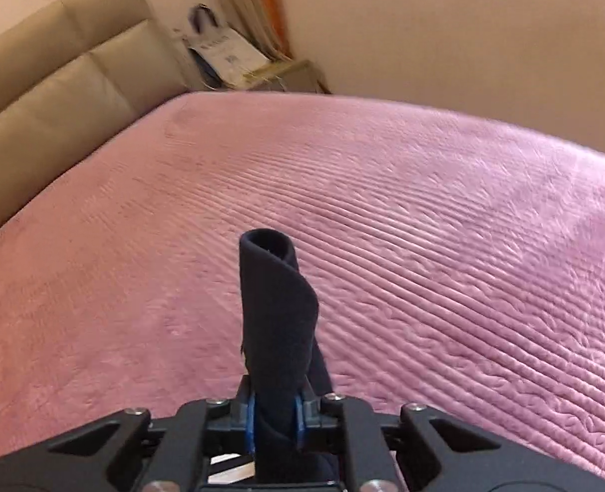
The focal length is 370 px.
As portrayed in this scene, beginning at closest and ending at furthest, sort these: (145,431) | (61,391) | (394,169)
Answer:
(145,431)
(61,391)
(394,169)

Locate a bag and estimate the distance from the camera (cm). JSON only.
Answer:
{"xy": [228, 59], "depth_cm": 147.8}

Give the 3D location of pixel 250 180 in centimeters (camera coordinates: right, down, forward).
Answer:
(-8.1, -10.5, 57.8)

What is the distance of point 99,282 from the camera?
49.9 centimetres

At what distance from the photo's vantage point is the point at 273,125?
28.55 inches

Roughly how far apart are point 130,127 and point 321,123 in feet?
2.689

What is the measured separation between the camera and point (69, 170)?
1080 mm

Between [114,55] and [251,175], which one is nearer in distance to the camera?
[251,175]

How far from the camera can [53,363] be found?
396 millimetres

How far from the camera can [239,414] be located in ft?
0.306

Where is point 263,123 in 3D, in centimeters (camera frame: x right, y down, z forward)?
(-7.8, -25.7, 74.4)

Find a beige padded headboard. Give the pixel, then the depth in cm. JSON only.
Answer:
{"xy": [18, 119], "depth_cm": 93.5}

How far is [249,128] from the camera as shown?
752 millimetres

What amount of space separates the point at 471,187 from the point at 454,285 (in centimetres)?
16.3

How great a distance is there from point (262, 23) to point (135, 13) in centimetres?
56.5

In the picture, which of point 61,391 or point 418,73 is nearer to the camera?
point 61,391

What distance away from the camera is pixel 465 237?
0.364 m

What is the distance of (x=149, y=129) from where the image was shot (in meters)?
1.037

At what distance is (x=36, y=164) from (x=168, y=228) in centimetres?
87.0
